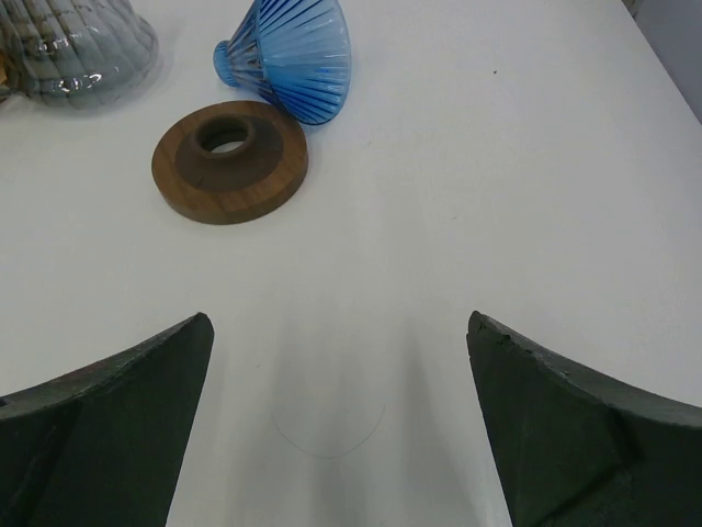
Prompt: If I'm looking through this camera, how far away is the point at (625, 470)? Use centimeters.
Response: About 7 cm from the camera.

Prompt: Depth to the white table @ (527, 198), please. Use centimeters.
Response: 27 cm or so.

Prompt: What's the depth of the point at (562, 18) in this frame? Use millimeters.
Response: About 374 mm.

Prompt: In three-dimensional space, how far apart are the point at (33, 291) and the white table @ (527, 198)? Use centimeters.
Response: They're about 30 cm apart.

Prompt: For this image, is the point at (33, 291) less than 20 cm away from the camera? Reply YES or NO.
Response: NO

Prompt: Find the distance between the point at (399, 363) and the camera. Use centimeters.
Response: I'd say 21 cm.

